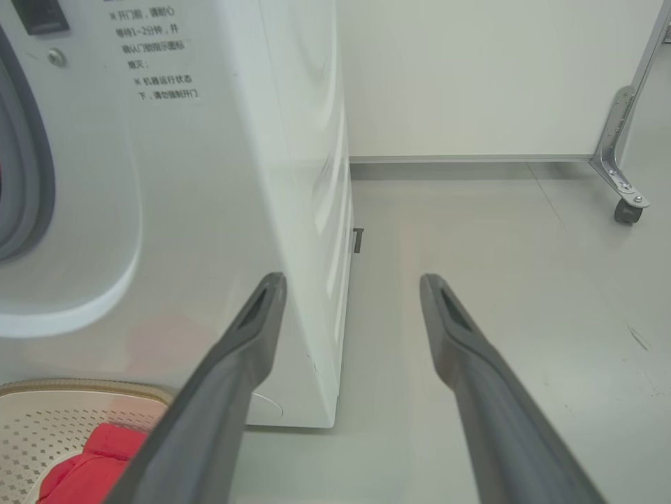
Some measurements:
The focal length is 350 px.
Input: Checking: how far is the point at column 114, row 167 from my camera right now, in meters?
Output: That's 0.19 m.
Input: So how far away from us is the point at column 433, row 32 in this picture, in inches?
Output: About 24 in.
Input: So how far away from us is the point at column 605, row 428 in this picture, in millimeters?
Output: The point at column 605, row 428 sits about 395 mm away.
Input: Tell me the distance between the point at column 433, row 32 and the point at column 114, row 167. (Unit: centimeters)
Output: Approximately 63 cm.
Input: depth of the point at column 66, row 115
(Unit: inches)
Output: That's 7 in.
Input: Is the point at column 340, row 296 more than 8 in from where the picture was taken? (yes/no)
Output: Yes.
